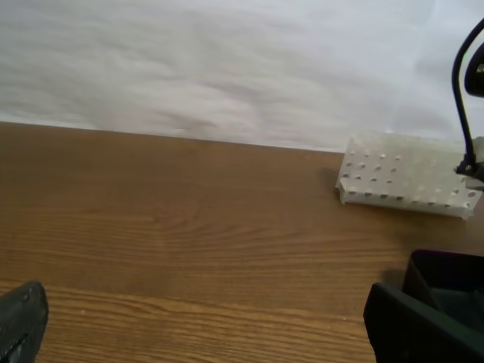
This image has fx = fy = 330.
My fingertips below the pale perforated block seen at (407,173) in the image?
yes
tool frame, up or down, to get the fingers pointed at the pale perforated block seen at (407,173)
down
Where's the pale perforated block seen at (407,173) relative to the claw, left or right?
right
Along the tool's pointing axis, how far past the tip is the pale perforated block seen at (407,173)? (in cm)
34.8
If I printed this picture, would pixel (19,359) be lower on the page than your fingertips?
yes
